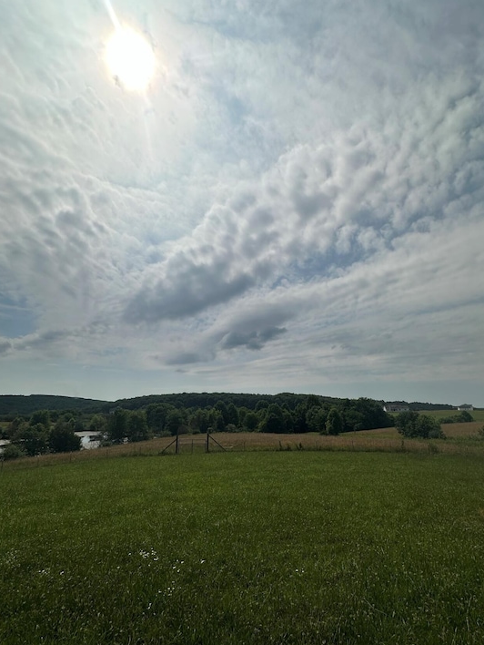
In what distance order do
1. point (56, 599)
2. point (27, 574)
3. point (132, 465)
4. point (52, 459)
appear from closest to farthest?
point (56, 599) < point (27, 574) < point (132, 465) < point (52, 459)

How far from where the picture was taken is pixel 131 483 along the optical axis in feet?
68.0

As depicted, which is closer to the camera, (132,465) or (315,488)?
(315,488)

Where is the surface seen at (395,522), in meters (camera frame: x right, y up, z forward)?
(5.74, -7.61, 11.51)

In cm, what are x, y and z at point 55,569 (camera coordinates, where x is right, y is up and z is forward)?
(-453, -617, 798)

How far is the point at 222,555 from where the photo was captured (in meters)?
8.72

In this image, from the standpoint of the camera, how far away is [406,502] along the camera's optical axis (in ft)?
47.6

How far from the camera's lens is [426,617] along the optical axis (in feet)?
18.7

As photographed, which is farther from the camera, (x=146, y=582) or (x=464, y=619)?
(x=146, y=582)

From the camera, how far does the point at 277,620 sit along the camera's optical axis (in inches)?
225

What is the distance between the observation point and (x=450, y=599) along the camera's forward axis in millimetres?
6315

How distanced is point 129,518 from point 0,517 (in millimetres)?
5439

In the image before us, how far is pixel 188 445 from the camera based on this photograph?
4914 centimetres

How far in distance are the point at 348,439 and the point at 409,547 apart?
46807 millimetres

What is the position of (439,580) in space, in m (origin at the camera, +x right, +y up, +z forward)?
(4.56, -6.03, 7.02)

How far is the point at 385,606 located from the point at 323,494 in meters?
10.7

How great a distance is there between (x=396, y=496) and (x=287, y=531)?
8398 millimetres

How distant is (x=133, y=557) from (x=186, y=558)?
4.67 ft

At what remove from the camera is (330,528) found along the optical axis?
35.6 feet

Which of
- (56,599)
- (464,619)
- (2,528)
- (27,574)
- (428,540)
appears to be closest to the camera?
(464,619)

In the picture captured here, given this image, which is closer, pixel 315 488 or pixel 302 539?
pixel 302 539

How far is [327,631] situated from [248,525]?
6.40 m

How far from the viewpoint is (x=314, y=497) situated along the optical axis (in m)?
15.3
